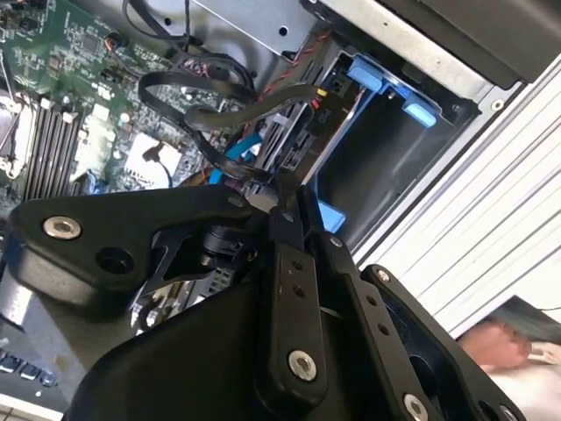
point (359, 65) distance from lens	158 millimetres
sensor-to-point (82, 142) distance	340 millimetres
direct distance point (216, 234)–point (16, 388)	354 millimetres
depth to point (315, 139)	185 millimetres
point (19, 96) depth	320 millimetres
